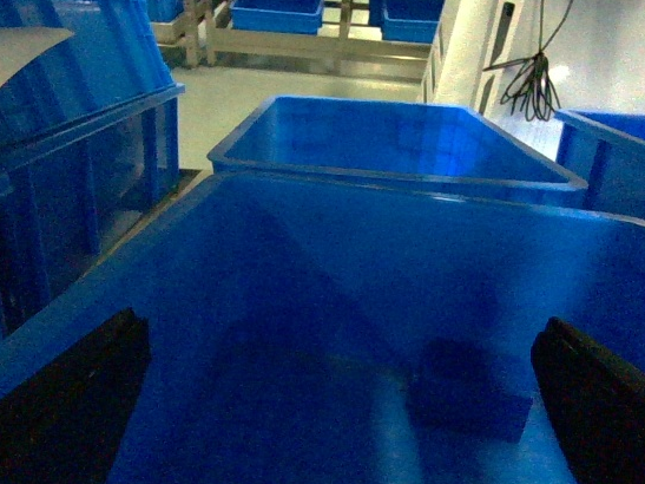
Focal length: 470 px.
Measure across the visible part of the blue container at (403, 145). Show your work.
Physical size ≈ 33.0 cm
Endpoints: (235, 129), (547, 160)
Size in pixels = sqrt((547 - 235)^2 + (160 - 129)^2) = 314 px
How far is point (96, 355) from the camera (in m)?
0.08
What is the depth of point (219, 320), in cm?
38.3
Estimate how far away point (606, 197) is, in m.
0.63
